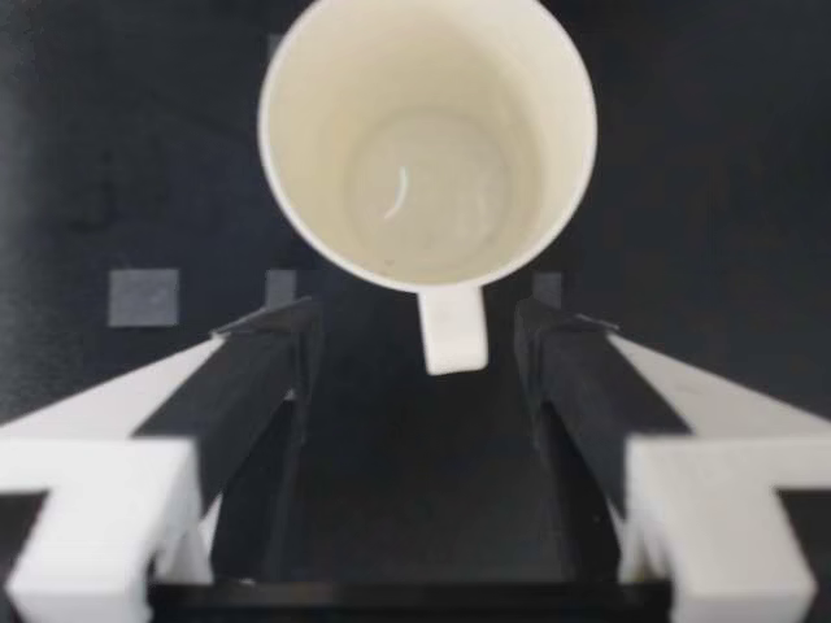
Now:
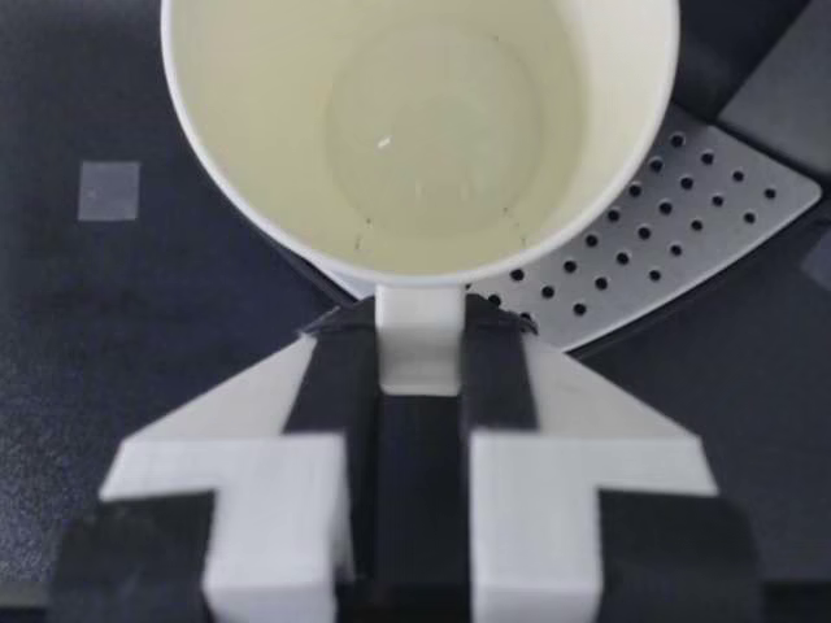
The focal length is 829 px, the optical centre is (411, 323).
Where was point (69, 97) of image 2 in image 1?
out of view
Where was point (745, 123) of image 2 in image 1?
out of view
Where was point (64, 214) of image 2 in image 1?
out of view
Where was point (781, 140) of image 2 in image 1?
out of view
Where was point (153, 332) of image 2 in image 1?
out of view
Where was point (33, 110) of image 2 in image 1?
out of view
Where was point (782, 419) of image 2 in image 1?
out of view
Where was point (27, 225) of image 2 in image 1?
out of view
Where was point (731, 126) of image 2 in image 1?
out of view
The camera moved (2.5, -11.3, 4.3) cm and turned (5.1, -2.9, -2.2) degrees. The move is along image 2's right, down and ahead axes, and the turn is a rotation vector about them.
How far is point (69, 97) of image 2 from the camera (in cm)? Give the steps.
Same point in image 1: out of view, so can't triangulate
Estimated depth ≈ 26.1 cm
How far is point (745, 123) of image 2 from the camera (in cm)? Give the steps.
Same point in image 1: out of view, so can't triangulate
Estimated depth ≈ 21.4 cm
